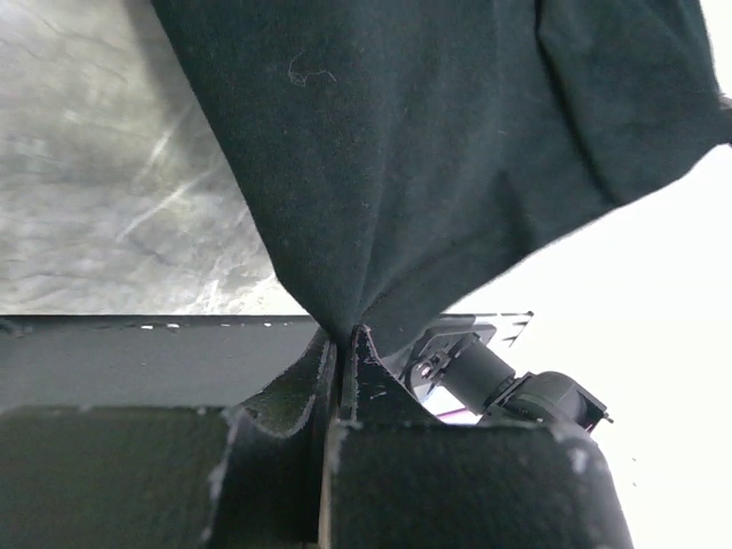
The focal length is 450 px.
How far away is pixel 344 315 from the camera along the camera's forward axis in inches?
5.51

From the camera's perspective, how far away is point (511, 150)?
255 millimetres

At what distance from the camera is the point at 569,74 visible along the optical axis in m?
0.25

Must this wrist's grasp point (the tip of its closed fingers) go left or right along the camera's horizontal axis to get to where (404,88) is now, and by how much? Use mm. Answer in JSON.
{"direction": "right", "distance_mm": 22}

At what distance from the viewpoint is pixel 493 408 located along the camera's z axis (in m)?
0.41

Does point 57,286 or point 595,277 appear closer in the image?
point 57,286

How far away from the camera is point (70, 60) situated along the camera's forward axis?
0.11 meters

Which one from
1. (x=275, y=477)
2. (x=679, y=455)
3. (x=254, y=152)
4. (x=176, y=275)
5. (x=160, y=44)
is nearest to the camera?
(x=275, y=477)

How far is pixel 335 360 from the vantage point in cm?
10.9

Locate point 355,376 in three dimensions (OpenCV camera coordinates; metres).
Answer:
(-0.002, 0.021, 0.095)

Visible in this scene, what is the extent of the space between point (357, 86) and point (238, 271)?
89 millimetres

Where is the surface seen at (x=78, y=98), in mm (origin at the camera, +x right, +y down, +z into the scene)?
(-73, -45, 112)

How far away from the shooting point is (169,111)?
131mm

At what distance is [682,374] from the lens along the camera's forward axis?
2.011 feet

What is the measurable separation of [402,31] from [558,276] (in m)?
0.62

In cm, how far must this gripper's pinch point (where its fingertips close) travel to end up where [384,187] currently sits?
7.3

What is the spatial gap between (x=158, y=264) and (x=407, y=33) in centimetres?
12.5

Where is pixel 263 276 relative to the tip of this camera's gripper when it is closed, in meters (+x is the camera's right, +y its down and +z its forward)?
(-0.040, -0.018, 0.055)

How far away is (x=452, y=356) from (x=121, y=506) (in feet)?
1.45

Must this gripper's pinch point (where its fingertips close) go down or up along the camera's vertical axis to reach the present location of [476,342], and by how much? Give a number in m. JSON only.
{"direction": "down", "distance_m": 0.050}

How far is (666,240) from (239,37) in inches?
26.91

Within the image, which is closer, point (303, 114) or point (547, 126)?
point (303, 114)

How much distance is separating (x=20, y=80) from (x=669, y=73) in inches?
13.14

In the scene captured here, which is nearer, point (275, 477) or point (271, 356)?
point (275, 477)

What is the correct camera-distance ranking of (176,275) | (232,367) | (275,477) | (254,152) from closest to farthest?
(275,477) < (254,152) < (176,275) < (232,367)

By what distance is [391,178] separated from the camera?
0.19 metres

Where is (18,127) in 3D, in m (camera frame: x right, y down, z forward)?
(-0.084, -0.036, 0.107)
